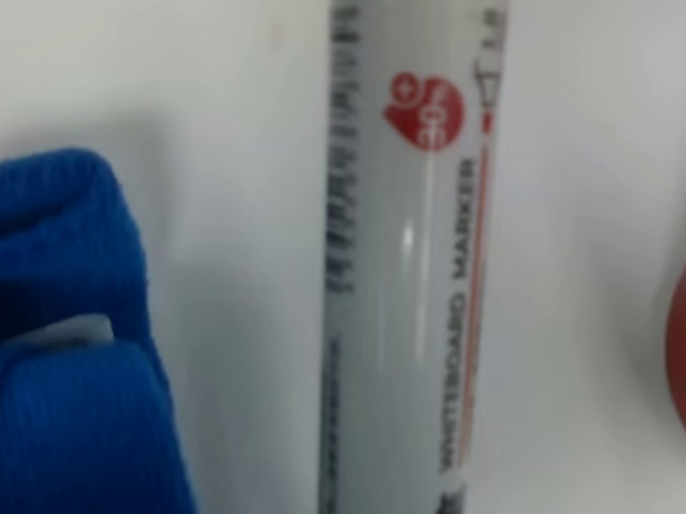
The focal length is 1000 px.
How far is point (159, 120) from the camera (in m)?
0.181
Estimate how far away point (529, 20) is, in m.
0.200
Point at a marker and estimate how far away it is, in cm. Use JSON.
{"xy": [416, 57], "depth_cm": 8.9}
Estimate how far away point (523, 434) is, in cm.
18.8
